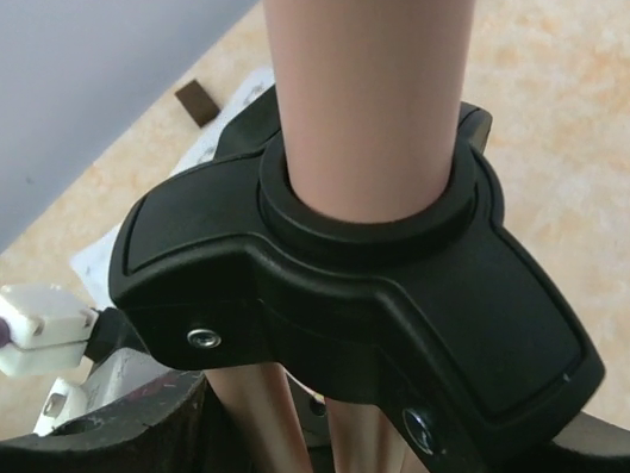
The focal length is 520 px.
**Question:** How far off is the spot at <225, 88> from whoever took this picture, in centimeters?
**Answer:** 59.5 centimeters.

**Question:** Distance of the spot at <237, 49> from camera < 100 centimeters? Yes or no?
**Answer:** Yes.

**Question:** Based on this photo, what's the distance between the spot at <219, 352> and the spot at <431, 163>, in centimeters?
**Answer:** 4.5 centimeters.

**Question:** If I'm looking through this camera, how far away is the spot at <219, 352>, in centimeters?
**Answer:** 8.3 centimeters.

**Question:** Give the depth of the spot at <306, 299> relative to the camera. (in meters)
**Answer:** 0.069 meters.

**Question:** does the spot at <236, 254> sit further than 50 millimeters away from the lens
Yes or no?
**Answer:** Yes.

